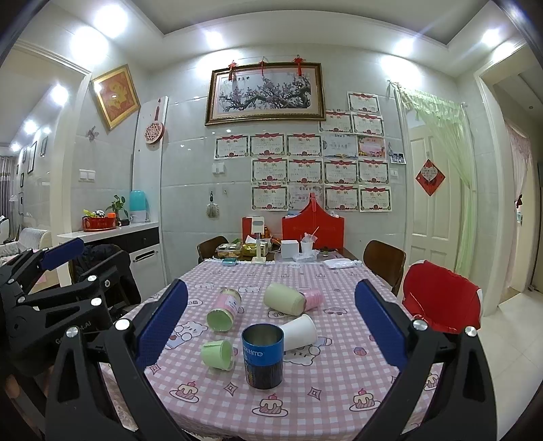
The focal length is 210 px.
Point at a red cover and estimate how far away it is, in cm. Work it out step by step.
Pixel: (331, 230)
Edge pixels: (282, 220), (344, 220)
Size in the image = 344 - 282 = 62 px
Actual size ≈ 41.8 cm
Distance from the camera = focal length · actual size / size in the image = 210 · 41.8 / 62 = 141.6 cm
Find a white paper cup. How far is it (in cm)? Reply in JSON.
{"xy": [300, 331], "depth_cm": 38.8}
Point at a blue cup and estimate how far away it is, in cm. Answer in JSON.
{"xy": [263, 339], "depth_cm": 32.4}
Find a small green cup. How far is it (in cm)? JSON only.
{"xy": [217, 354], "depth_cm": 31.5}
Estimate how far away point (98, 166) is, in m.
1.231
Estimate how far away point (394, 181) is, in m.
1.459
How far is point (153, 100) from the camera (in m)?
1.607
